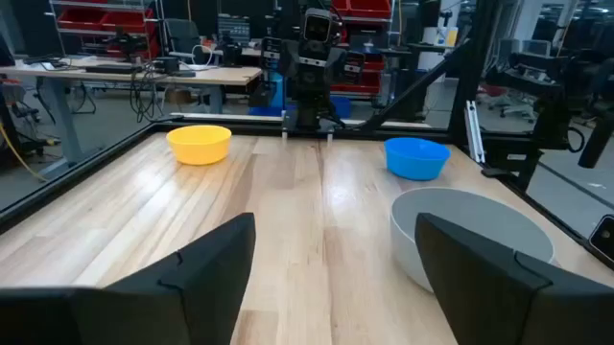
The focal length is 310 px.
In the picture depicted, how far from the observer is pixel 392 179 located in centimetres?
55.6

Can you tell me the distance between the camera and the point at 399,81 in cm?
395.1

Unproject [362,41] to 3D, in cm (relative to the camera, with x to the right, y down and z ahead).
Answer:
(67.8, -172.5, 399.8)

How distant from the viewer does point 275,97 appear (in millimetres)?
2745

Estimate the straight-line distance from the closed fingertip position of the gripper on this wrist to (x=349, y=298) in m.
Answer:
0.219

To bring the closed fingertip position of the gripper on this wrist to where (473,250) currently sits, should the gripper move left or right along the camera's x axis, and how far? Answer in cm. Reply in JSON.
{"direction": "right", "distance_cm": 3.0}

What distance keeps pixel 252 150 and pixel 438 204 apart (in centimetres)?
38.9

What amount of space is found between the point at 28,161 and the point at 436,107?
165.89 inches

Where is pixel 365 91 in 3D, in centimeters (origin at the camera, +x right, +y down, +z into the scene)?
(70.4, -106.3, 394.4)

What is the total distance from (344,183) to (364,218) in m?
0.111

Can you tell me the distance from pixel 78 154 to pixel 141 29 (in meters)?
1.876

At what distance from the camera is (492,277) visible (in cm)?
6.9

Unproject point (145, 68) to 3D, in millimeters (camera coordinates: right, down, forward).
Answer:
(-1071, -695, 2009)

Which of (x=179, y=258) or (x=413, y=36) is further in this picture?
(x=413, y=36)

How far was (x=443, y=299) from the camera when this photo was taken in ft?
0.293

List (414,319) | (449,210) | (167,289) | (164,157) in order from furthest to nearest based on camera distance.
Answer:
(164,157) → (449,210) → (414,319) → (167,289)

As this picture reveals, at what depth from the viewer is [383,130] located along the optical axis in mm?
768

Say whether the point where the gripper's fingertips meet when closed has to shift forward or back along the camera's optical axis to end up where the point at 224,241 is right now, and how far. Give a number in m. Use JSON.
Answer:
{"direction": "back", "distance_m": 0.028}

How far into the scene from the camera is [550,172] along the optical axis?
270.0cm

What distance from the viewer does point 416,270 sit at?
30.8 centimetres

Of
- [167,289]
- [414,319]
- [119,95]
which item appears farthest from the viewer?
[119,95]

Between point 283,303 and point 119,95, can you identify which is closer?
point 283,303

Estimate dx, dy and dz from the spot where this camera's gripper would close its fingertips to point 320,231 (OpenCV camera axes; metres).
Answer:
(0.004, 0.054, 0.292)

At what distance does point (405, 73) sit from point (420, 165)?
12.262 ft

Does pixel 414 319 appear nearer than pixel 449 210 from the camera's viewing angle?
Yes

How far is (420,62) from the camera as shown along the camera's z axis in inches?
160.18

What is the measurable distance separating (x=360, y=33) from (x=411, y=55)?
0.712 m
